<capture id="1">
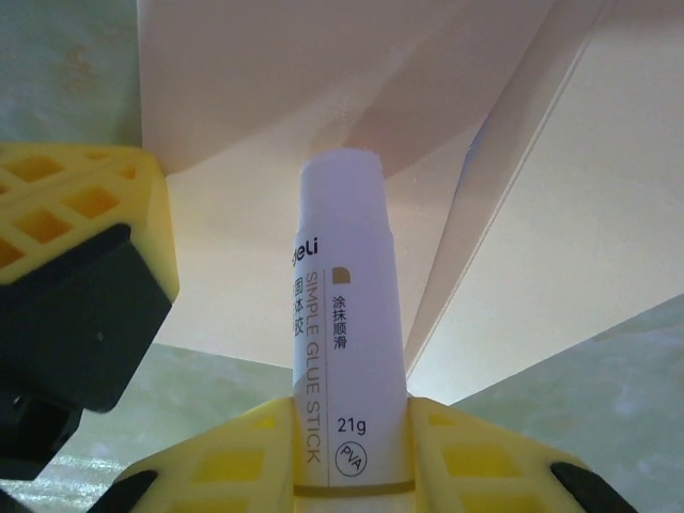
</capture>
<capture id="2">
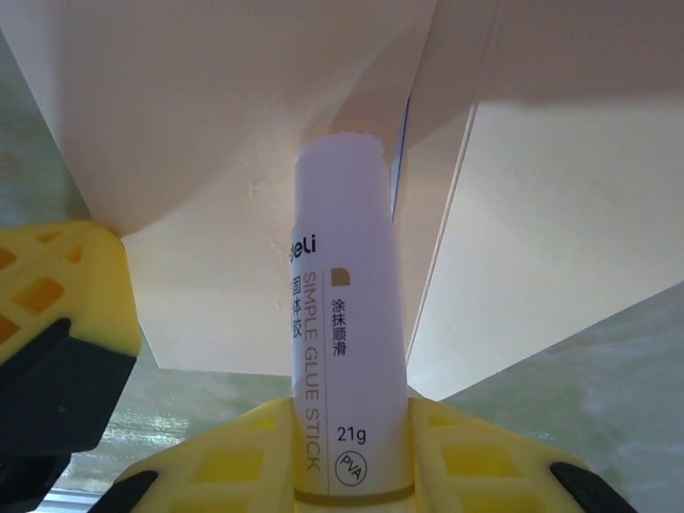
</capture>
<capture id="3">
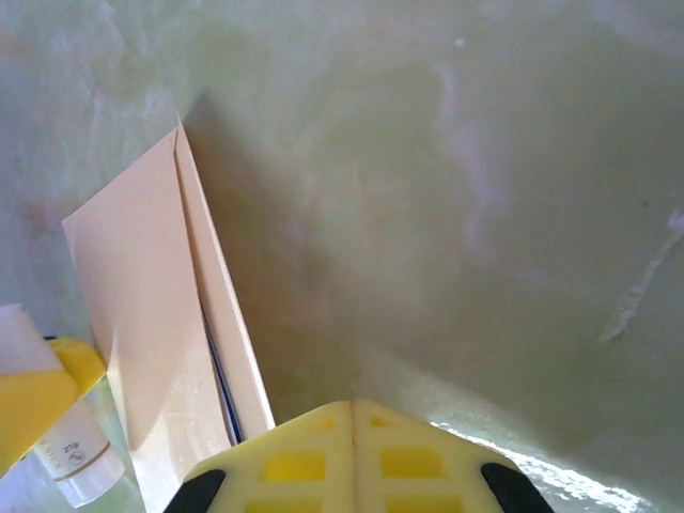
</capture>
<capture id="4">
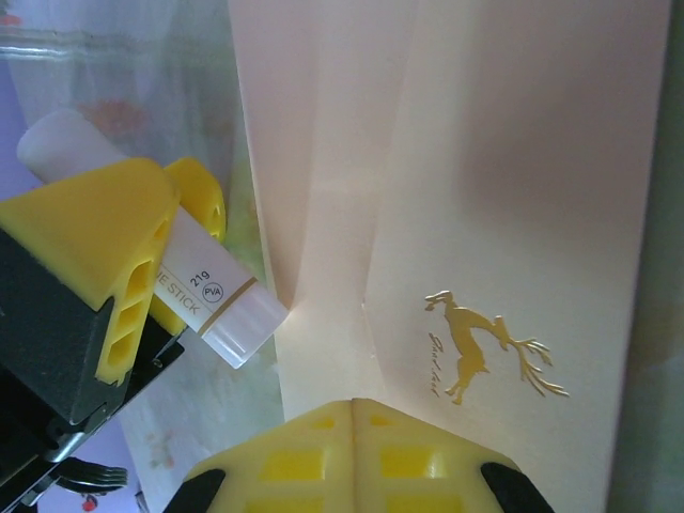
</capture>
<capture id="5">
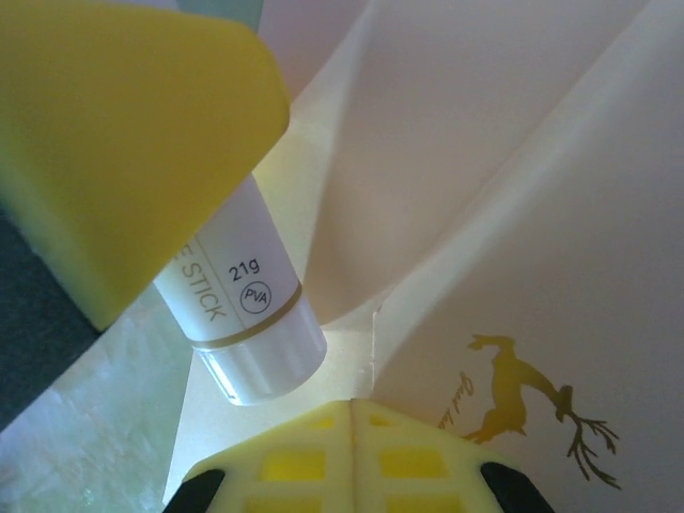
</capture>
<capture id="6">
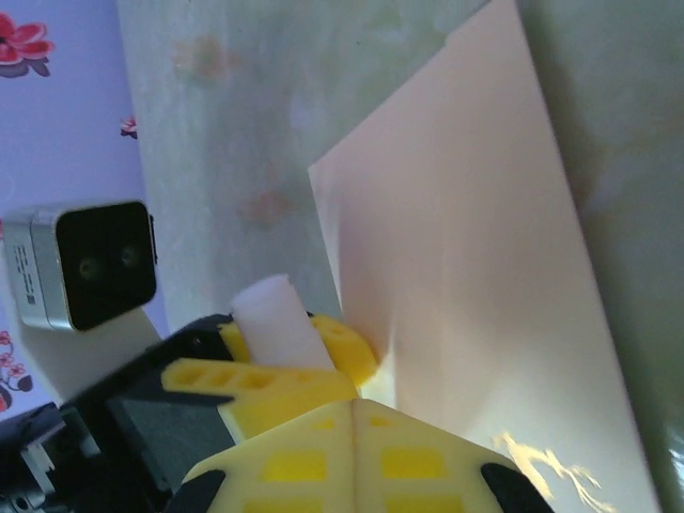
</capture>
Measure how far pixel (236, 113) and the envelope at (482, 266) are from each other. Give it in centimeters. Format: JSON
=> {"value_cm": 19.1}
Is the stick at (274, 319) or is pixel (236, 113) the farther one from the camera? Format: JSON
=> {"value": "pixel (236, 113)"}
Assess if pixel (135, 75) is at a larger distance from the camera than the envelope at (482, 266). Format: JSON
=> {"value": true}
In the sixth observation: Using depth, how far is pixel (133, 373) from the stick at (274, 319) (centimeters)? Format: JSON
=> {"value_cm": 5.9}
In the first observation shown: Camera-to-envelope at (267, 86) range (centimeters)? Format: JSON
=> {"value_cm": 11.0}
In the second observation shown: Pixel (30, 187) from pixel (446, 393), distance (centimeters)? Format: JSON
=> {"value_cm": 18.1}
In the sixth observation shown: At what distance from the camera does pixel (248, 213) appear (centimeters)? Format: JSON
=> {"value_cm": 25.5}
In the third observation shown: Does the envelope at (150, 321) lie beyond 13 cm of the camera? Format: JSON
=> {"value": true}
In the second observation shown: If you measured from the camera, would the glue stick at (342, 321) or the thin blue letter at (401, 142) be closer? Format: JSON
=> {"value": "glue stick"}
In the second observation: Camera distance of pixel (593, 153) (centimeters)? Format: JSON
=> {"value_cm": 10.8}
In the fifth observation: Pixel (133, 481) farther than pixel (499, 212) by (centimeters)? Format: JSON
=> {"value_cm": 9.4}
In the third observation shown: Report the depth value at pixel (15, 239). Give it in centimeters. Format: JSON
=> {"value_cm": 26.4}
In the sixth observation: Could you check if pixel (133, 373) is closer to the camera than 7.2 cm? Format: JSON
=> {"value": false}
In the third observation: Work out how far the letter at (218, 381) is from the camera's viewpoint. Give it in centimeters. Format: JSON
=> {"value_cm": 15.3}
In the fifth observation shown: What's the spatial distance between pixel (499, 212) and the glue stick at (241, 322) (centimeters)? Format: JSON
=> {"value_cm": 4.7}
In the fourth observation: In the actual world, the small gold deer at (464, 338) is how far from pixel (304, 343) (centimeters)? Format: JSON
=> {"value_cm": 6.4}
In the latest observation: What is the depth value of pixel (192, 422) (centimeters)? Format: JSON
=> {"value_cm": 11.6}
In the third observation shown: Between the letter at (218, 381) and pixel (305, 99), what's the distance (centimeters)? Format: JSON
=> {"value_cm": 10.4}
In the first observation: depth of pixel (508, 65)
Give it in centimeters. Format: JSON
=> {"value_cm": 10.8}
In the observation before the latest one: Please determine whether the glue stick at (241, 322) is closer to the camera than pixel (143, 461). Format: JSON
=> {"value": true}
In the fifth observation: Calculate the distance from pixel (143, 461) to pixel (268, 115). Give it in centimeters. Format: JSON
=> {"value_cm": 15.2}
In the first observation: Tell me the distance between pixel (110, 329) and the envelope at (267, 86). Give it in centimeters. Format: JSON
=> {"value_cm": 7.3}
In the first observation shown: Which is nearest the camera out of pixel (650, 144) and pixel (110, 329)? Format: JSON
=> {"value": "pixel (110, 329)"}
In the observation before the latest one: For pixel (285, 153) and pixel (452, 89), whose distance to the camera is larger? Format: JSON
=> {"value": "pixel (285, 153)"}
